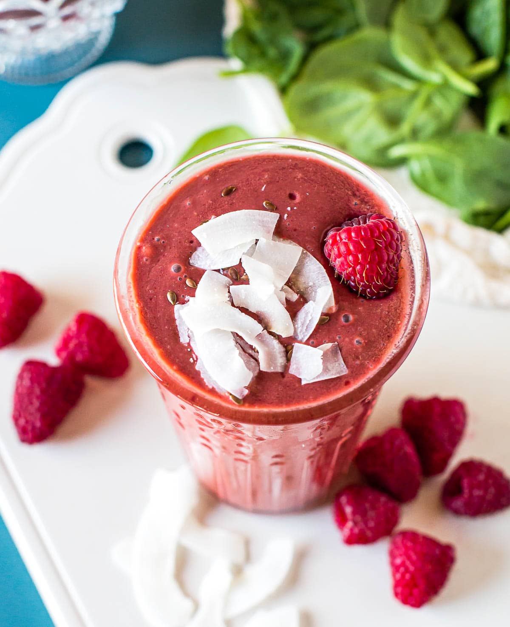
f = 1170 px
what's the real distance point (339, 531) to the spinach leaf at (368, 98)
I need it in centimetres. Tell me briefly.
Answer:
Straight-line distance, point (339, 531) to the spinach leaf at (368, 98): 15.9 centimetres.
what's the real distance the red smoothie at (275, 405) to the smoothie glass rim at (251, 150)
I need it in centimetres. Reply in plain English.
Answer:
Straight-line distance, the red smoothie at (275, 405) to the smoothie glass rim at (251, 150): 7.9 centimetres.
what's the real distance the fresh raspberry at (366, 254) to point (207, 6)
I need it in centimetres. Tell me briefly.
Answer:
Straight-line distance, the fresh raspberry at (366, 254) to point (207, 6): 22.1 centimetres.
what's the real distance point (490, 42) to point (436, 21)
I need it in centimetres. Tell me briefly.
Answer:
Straight-line distance, point (490, 42) to point (436, 21): 2.2 centimetres.
Is distance camera to the smoothie glass rim smaller than 10 centimetres?
Answer:
No
From where this photo was taken, how far away is the red smoothie at (275, 405)? I need it in centimetres. Answer in a sentence.
Answer:
Measured from the camera, the red smoothie at (275, 405) is 30.6 centimetres away.
how far away is the fresh raspberry at (366, 254) from the camera in this shot
I need it in centimetres. Answer in a sentence.
Answer:
The depth of the fresh raspberry at (366, 254) is 30.4 centimetres.
